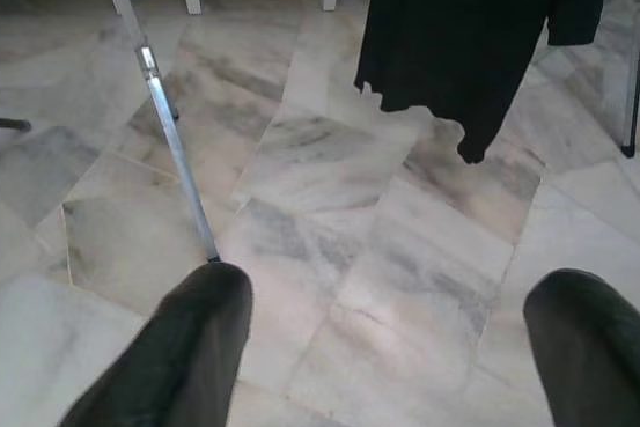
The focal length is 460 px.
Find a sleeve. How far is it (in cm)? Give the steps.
Position in the image: (575, 14)
Endpoints: (549, 21), (598, 21)
Apparent span = 598 - 549 = 49 px
Actual span ≈ 6.9 cm
Depth = focal length × actual span / apparent span = 460 × 6.9 / 49 = 64.8 cm
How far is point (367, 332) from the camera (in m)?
0.801
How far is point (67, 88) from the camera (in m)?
1.017
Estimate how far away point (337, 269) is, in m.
0.859
